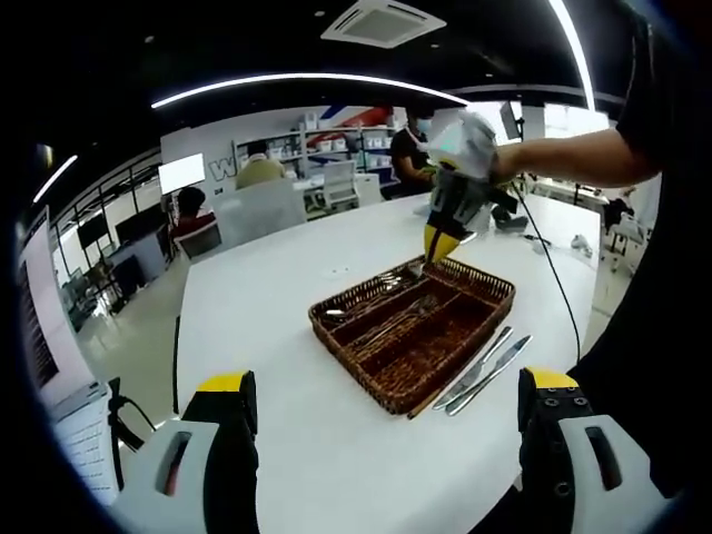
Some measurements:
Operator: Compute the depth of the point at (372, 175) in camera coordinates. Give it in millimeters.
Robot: 3094 mm
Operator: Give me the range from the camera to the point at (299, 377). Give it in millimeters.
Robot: 338 mm
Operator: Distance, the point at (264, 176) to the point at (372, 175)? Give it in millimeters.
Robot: 1605 mm
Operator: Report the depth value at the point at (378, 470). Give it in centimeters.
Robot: 20.5 cm
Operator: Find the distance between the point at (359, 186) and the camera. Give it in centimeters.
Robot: 302.0 cm
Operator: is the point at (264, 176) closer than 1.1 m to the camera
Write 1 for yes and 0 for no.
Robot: 0
